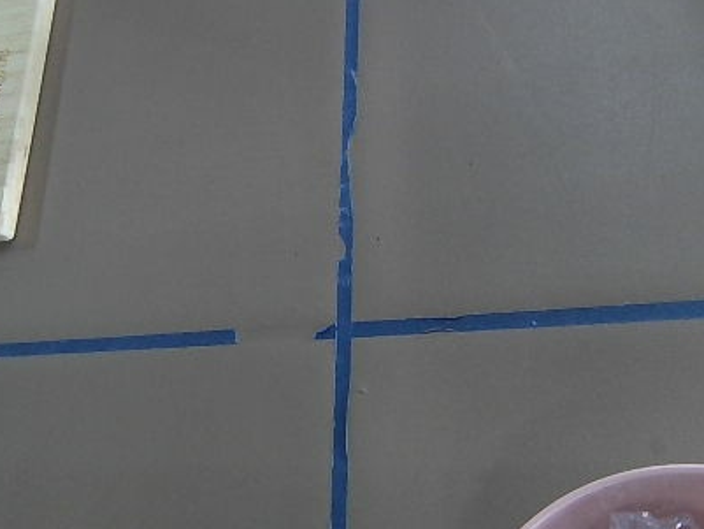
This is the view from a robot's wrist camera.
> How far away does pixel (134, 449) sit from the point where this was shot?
Roughly 51.4 cm
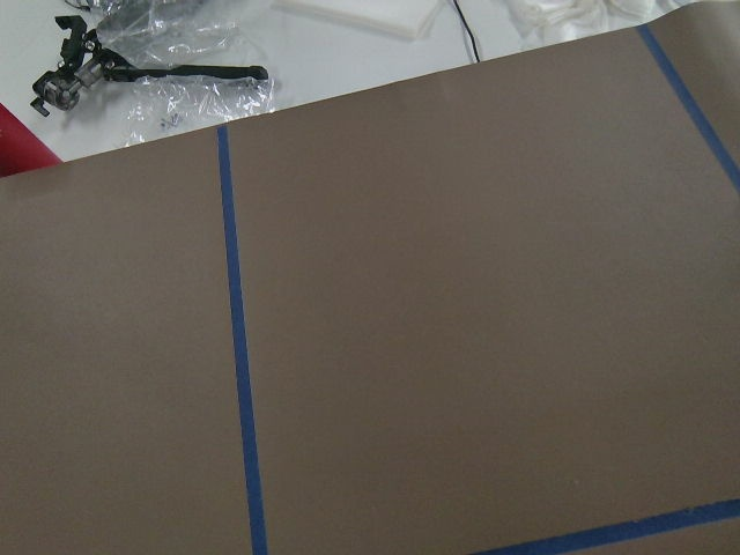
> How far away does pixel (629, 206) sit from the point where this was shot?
Roughly 41.6 cm
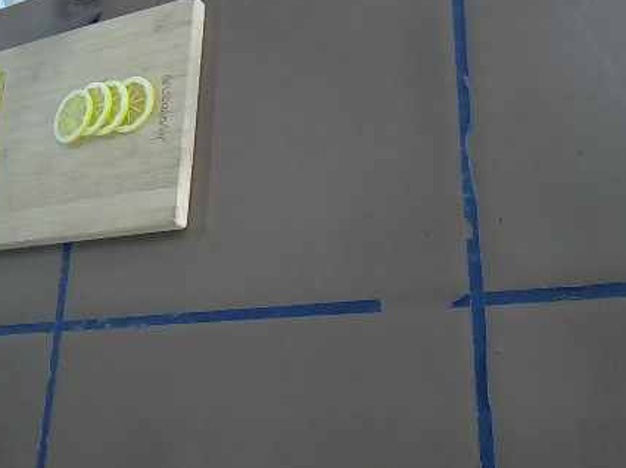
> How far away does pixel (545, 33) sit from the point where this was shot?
Roughly 52.7 cm
